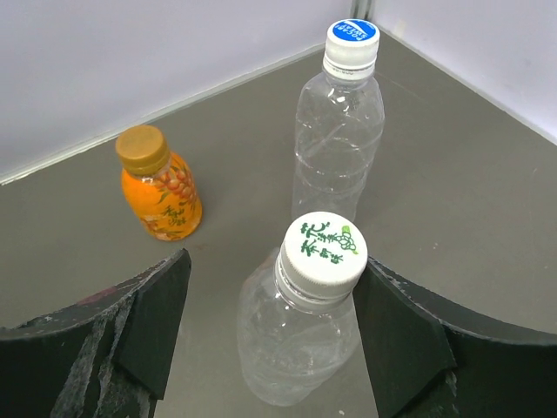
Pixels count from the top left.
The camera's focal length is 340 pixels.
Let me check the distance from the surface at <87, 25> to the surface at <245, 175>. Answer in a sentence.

From the surface at <87, 25> to the surface at <245, 175> it is 26.2 centimetres.

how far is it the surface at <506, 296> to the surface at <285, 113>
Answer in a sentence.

In the real scene, the surface at <506, 296> and the surface at <285, 113> are separated by 33.3 centimetres, point to point.

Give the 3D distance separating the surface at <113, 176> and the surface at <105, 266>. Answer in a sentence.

The distance from the surface at <113, 176> to the surface at <105, 266> is 12.0 centimetres.

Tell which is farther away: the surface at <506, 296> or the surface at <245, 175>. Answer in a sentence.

Between the surface at <506, 296> and the surface at <245, 175>, the greater distance from the camera belongs to the surface at <245, 175>.

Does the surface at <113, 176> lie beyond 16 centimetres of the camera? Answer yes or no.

yes

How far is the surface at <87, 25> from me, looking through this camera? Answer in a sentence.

The distance between the lens and the surface at <87, 25> is 40.5 centimetres.

